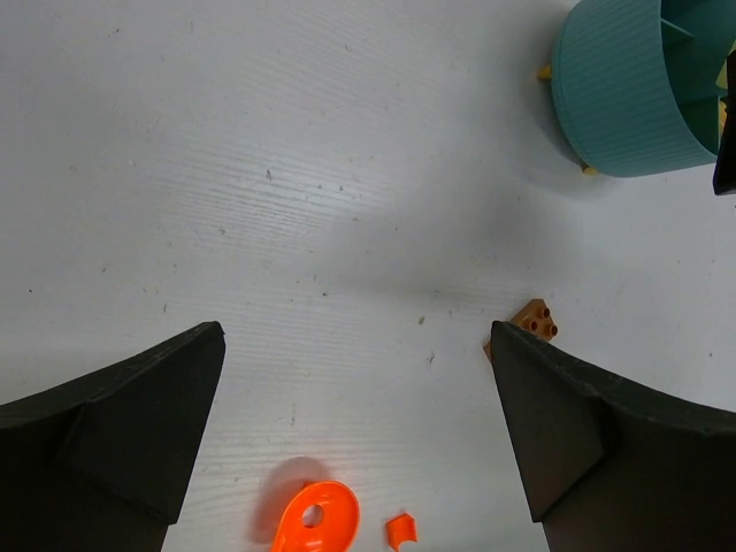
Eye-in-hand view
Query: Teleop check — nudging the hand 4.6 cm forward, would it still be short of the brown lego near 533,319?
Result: Yes.
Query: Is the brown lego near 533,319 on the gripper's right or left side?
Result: right
